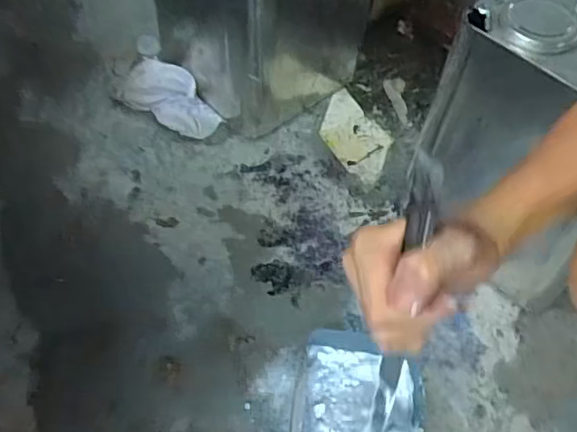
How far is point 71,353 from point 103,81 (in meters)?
0.443

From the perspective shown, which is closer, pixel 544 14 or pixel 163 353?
pixel 544 14

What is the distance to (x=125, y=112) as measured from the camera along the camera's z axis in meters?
0.830

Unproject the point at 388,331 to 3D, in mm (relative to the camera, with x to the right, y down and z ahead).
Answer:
(54, 63, 300)

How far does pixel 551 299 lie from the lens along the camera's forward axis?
67.3cm

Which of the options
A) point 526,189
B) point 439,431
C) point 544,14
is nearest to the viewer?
point 526,189

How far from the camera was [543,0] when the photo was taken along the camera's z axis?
0.535 m

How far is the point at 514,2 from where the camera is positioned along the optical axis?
0.529m

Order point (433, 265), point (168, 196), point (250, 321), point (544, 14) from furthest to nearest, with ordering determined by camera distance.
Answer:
point (168, 196) > point (250, 321) > point (544, 14) > point (433, 265)

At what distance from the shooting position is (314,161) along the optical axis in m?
0.802

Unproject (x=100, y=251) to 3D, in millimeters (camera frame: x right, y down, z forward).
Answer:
(-237, 45, 694)

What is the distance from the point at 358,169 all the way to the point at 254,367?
0.321m

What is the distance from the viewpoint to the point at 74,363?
24.23 inches

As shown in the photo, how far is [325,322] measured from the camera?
26.04 inches

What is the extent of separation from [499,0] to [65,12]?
0.783 m

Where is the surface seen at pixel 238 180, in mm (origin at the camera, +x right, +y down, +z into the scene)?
(-71, -50, 776)

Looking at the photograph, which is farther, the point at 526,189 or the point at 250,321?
the point at 250,321

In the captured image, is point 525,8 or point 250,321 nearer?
point 525,8

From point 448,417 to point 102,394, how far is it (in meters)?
0.378

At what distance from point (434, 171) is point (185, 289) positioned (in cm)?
47.0

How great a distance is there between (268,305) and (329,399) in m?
0.181

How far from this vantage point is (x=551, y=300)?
0.672m

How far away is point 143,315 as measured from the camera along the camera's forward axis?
65.3 cm
